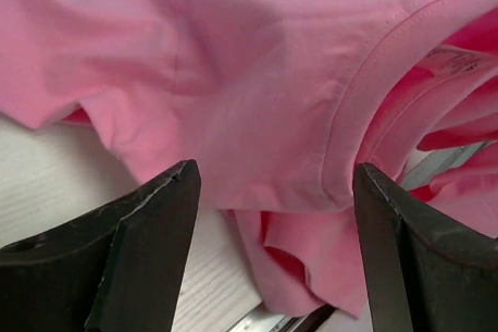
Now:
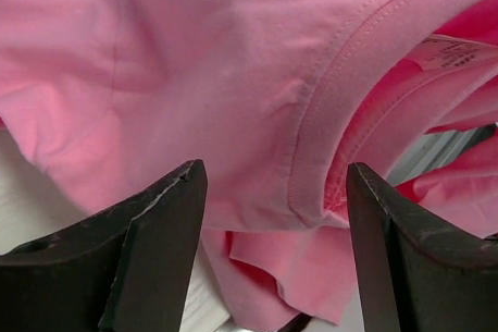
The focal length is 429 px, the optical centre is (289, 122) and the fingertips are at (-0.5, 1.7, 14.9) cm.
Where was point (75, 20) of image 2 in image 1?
[144, 36]
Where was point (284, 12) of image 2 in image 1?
[322, 27]
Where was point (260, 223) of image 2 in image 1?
[297, 204]
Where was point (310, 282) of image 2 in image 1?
[336, 271]
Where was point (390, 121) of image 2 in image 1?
[408, 115]
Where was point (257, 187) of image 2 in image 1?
[296, 171]
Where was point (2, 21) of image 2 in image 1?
[89, 36]
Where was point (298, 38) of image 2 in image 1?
[334, 47]
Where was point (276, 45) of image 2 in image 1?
[316, 52]
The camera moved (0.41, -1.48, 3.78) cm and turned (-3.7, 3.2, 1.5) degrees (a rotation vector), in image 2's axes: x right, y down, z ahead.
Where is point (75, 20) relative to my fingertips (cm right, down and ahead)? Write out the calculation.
In image 1: (144, 36)
Lens distortion: small
With the camera's turn undone = (144, 36) rotated by (3.7, -3.2, -1.5) degrees = (112, 9)
Disparity in x = 112 - 75 = 37 px
Pixels from centre = 112 - 289 = -177 px
Depth = (focal length · move right - pixels from centre · move ahead) / disparity = (429 · 0.41 - (-177) · 3.78) / 37 = (175.89 - (-669.06)) / 37 = 844.95 / 37 = 22.8 cm
Right of the camera = (x - centre x) · depth / focal length = (75 - 289) · 22.8 / 429 = -11.4 cm
Down from the camera = (y - centre y) · depth / focal length = (20 - 122) · 22.8 / 429 = -5.4 cm
Offset = (right, down, depth) - fingertips = (-11.4, -5.4, 22.8) - (-0.5, 1.7, 14.9) = (-10.9, -7.1, 7.9) cm
Between the fingers? no
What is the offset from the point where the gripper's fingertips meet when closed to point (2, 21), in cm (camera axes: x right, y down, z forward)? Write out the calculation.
In image 1: (89, 36)
Lens distortion: small
With the camera's turn undone = (89, 36) rotated by (3.7, -3.2, -1.5) degrees = (53, 10)
Disparity in x = 53 - 2 = 51 px
Pixels from centre = 53 - 289 = -236 px
Depth = (focal length · move right - pixels from centre · move ahead) / disparity = (429 · 0.41 - (-236) · 3.78) / 51 = (175.89 - (-892.08)) / 51 = 1067.97 / 51 = 20.9 cm
Right of the camera ≈ -14.2 cm
Down from the camera ≈ -5.0 cm
Offset = (right, down, depth) - fingertips = (-14.2, -5.0, 20.9) - (-0.5, 1.7, 14.9) = (-13.7, -6.7, 6.0) cm
Between the fingers? no
